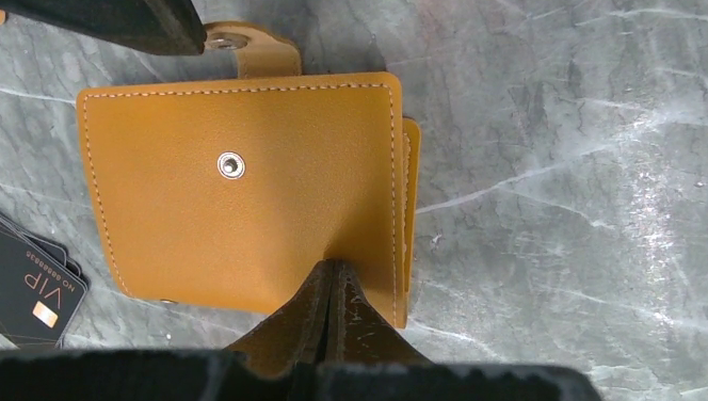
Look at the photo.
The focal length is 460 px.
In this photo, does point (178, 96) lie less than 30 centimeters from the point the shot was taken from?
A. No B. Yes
B.

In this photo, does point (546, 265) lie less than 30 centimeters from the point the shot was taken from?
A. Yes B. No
A.

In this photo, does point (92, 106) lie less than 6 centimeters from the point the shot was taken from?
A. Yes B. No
B.

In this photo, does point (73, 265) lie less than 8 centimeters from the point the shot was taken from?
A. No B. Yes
A.

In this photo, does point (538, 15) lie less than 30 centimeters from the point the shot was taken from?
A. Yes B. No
A.

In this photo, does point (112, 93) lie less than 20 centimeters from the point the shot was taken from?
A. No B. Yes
B.

